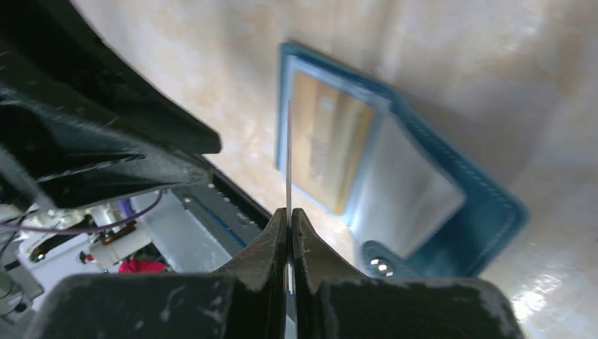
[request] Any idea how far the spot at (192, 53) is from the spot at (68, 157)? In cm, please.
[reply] 16.4 cm
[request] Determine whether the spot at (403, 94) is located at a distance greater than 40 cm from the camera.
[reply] no
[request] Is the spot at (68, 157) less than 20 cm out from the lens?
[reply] yes
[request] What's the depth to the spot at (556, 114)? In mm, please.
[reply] 109 mm
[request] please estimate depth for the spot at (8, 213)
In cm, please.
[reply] 14.6 cm
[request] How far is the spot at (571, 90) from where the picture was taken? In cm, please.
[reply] 10.3 cm
